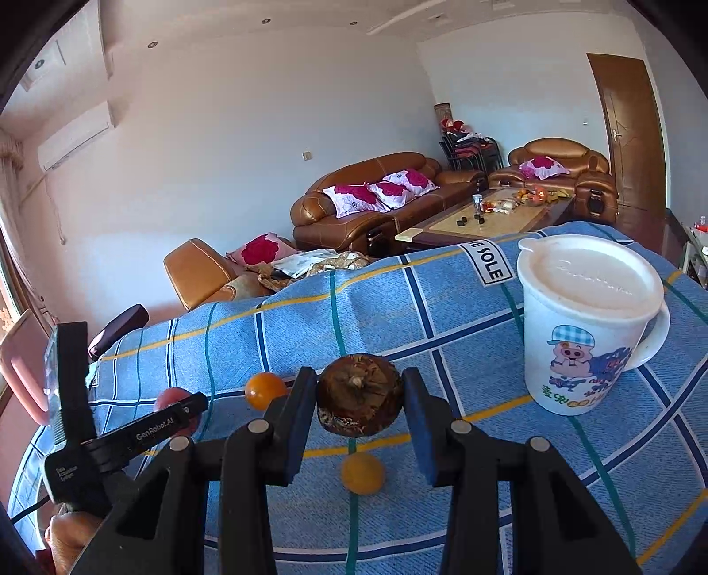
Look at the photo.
Which of these is closer to the viewer: the point at (326, 222) or the point at (396, 307)?
the point at (396, 307)
What depth does the camera see the point at (438, 77) at? Roughly is fine.
approximately 296 cm
How far is the point at (189, 207) from me, looking through this camera? Roughly is fine.
approximately 193 cm
